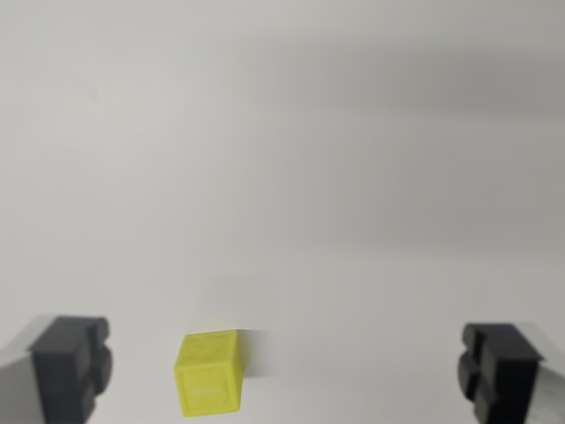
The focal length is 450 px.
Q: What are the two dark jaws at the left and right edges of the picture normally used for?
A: They are normally used to grip and pick up objects.
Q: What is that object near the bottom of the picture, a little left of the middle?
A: A yellow cube-like block
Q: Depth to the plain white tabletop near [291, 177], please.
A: 16.3 inches
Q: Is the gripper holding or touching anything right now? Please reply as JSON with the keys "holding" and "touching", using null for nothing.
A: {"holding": null, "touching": null}
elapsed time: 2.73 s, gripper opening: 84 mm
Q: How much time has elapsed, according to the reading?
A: 2.73 s
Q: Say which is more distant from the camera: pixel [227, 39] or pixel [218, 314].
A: Pixel [218, 314]
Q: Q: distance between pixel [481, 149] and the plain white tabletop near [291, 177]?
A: 6.9 inches
